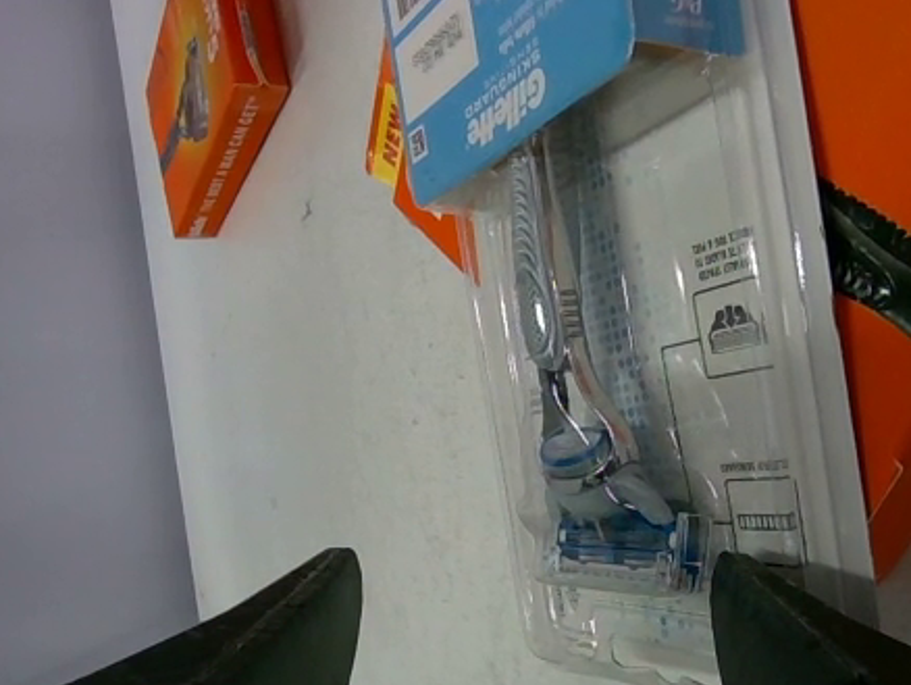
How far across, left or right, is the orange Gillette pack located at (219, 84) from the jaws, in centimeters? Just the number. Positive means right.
-14.6
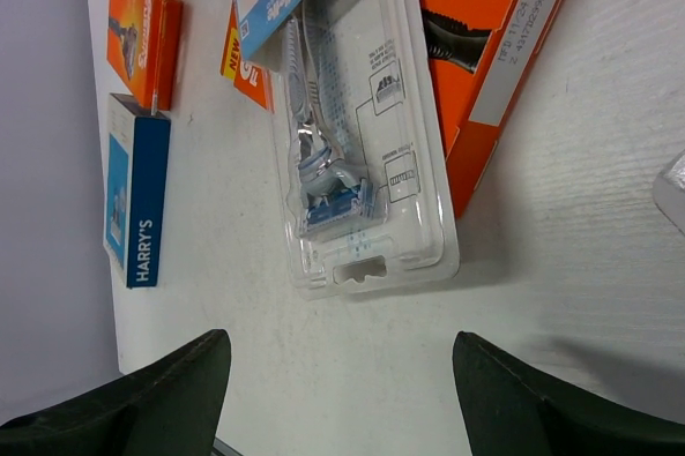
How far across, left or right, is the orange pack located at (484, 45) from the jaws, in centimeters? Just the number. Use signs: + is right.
4.6
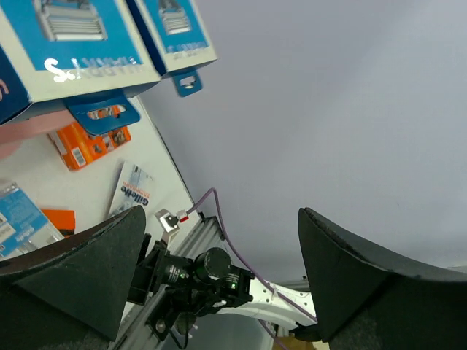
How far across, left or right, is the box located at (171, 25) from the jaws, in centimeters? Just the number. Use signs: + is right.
-5.4
